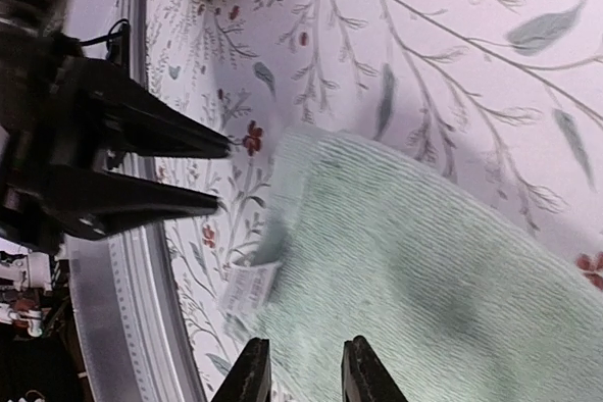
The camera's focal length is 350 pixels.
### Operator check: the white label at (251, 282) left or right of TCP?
left

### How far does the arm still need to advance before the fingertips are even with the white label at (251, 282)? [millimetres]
roughly 50 millimetres

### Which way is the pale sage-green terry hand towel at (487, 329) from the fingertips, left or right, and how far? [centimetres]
right by 5.9 centimetres

